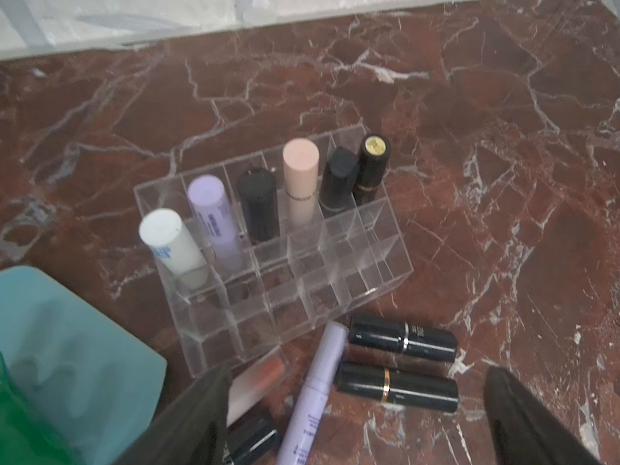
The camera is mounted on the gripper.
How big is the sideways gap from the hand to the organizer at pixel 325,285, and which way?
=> Maybe 2.2 cm to the left.
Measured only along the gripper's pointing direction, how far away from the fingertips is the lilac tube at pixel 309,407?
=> About 6.2 cm along the axis.
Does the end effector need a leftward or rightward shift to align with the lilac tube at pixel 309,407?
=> Left, no doubt.
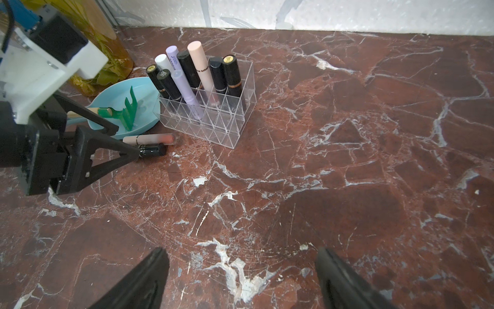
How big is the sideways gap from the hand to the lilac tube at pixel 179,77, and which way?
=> Maybe 8.6 cm to the left.
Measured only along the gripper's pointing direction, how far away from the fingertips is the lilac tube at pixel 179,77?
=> About 19.1 cm along the axis.
